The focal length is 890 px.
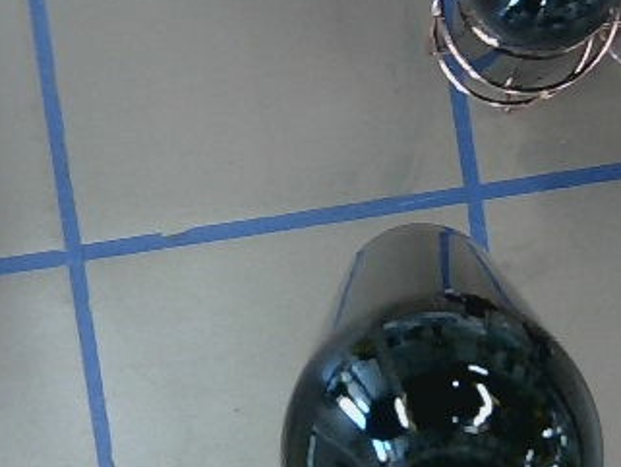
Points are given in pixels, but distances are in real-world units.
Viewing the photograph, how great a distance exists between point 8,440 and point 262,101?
0.852 ft

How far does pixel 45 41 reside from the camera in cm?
55.4

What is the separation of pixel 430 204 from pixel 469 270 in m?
0.30

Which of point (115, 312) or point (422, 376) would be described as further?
point (115, 312)

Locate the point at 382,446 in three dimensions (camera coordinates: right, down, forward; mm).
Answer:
(14, 42, 176)

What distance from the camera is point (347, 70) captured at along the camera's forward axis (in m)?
0.54

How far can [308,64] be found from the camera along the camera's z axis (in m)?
0.54

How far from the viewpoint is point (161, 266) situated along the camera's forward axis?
0.55 m

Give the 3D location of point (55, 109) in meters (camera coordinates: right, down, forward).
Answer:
(-0.153, -0.075, 0.555)

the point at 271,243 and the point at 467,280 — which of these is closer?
the point at 467,280

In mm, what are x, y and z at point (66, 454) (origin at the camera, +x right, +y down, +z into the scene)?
(-149, 135, 566)

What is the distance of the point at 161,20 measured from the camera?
546mm

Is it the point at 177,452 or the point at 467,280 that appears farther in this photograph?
the point at 177,452

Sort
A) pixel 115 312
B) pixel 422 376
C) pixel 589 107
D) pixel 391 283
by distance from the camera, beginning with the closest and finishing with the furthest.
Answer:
pixel 422 376 → pixel 391 283 → pixel 589 107 → pixel 115 312

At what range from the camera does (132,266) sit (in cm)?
55.5

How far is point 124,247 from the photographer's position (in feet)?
1.82

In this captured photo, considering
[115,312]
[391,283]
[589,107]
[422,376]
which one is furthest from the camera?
[115,312]

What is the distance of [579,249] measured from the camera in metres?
0.53

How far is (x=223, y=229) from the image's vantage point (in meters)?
0.55

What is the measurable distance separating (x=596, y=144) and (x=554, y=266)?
0.08m

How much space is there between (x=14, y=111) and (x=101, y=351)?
0.506ft

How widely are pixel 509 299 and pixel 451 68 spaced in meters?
0.33

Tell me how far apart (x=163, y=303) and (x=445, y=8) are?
24.3 centimetres
